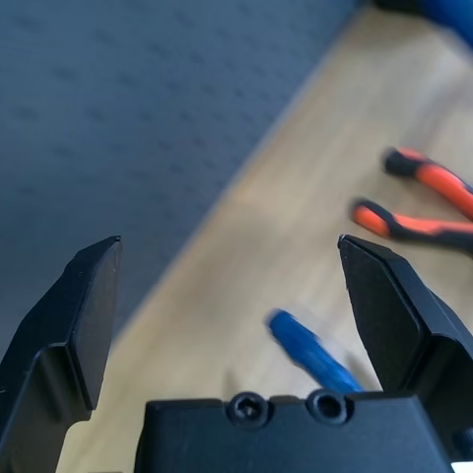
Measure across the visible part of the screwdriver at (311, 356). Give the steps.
Real size ≈ 1.9 cm
Opposite edges: (300, 367), (323, 346)
Apparent size = √((323 − 300)² + (367 − 346)²) = 31 px
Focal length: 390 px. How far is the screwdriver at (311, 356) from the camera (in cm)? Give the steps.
Distance = focal length × real size / apparent size = 390 × 1.9 / 31 = 23.9 cm
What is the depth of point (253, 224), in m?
0.297
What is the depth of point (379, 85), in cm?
33.6
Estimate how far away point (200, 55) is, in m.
0.221
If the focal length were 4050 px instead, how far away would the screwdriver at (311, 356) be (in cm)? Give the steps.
Distance = focal length × real size / apparent size = 4050 × 1.9 / 31 = 248.2 cm
